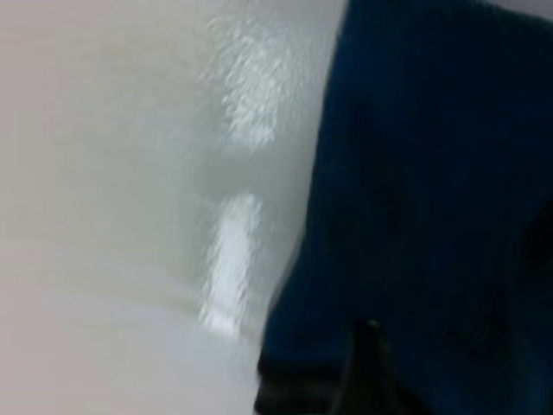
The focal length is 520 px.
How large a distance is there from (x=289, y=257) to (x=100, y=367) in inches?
2.95

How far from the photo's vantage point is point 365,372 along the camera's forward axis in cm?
9.9

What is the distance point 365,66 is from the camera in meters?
0.139

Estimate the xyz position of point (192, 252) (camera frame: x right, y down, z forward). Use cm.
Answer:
(-2.4, 1.2, 15.9)

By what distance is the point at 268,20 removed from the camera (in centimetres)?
13.7

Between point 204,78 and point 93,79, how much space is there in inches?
1.12

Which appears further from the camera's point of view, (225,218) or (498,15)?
(225,218)

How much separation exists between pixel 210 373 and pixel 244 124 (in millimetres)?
83

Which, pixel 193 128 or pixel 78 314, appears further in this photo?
pixel 78 314

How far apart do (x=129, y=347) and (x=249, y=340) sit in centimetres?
4.0

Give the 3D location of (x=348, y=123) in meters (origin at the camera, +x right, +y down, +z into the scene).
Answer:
(0.021, -0.024, 0.145)

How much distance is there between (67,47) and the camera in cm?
13.4

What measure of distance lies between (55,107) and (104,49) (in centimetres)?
2.1

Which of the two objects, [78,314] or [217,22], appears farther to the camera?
[78,314]

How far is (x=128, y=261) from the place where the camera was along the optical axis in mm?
160

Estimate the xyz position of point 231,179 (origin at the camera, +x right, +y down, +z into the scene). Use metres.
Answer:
(-0.012, -0.009, 0.151)

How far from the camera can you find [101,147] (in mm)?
145

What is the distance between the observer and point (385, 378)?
97 mm

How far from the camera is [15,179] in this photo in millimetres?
149

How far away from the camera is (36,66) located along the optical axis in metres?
0.136
